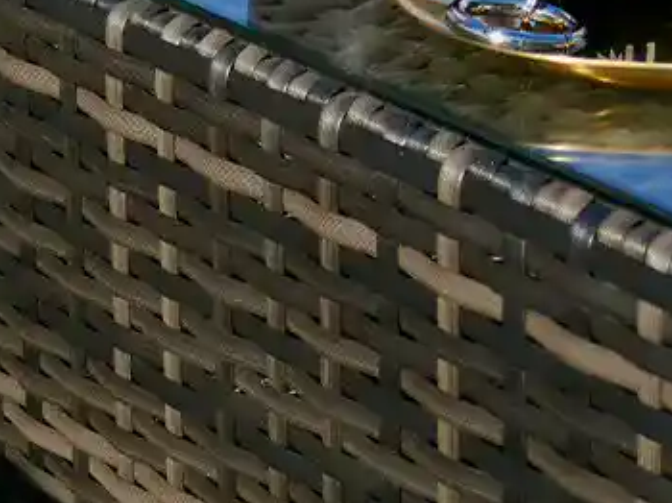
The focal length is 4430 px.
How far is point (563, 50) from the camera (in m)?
0.936
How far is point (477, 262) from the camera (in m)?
0.916
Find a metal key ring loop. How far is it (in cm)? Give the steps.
Location: (515, 23)
Endpoints: (444, 12), (582, 35)
Span in pixels = √((582 − 444)² + (35 − 12)²) = 140 px
Actual span ≈ 3.0 cm
Distance = focal length × actual span ÷ span in pixels = 4430 × 3.0 ÷ 140 = 94.9 cm
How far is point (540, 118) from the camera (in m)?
0.911
